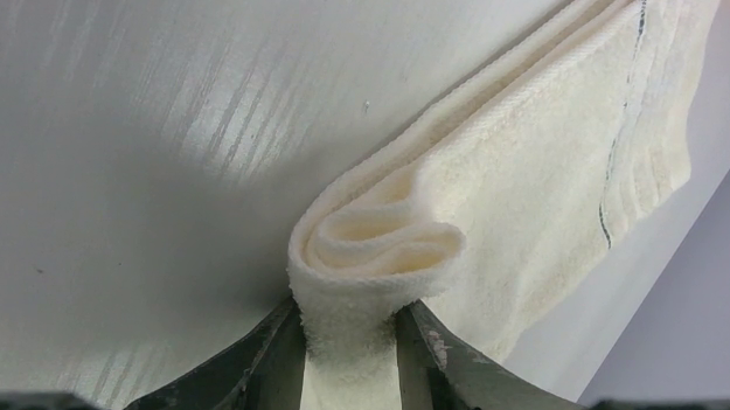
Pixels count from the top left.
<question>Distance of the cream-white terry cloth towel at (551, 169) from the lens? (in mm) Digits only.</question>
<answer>216</answer>
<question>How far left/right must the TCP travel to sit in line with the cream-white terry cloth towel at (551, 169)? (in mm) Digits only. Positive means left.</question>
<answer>-87</answer>
